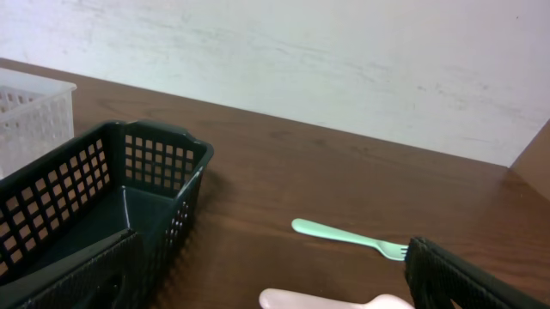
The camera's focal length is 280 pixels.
I need to know: is the fork at (348, 238) over 15 cm from the camera? (Y/N) Y
I need to know: is the black basket at (87, 206) over 18 cm from the camera? (Y/N) Y
I need to know: is the spot at pixel (251, 16) over 20 cm from the camera? (Y/N) Y
I need to know: is the spot at pixel (273, 154) over 20 cm from the camera? (Y/N) Y
I need to know: is the spot at pixel (444, 162) over 40 cm from the camera? (Y/N) Y
I need to know: is the spot at pixel (417, 215) over 70 cm from the camera? (Y/N) N
Could you estimate how far the spot at pixel (498, 41) is from the camera? About 51.8 cm
